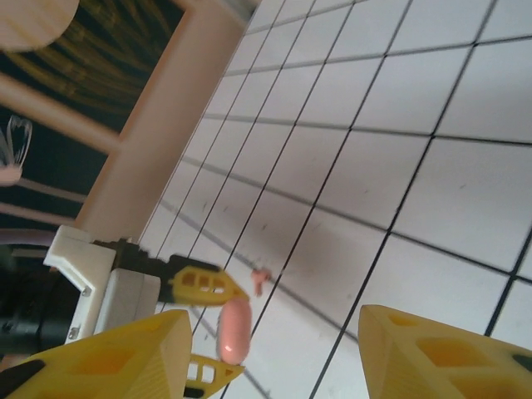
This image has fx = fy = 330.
[request] If the tile at column 411, row 91 were pushed farther away from the gripper in the camera view, which side of the gripper would it end up on, right or left?
A) right B) left
[reply] A
[request] Say the tile at column 411, row 91 is blown leftward. Does it drift toward the edge or the middle of the image?
A) the edge B) the middle
[reply] B
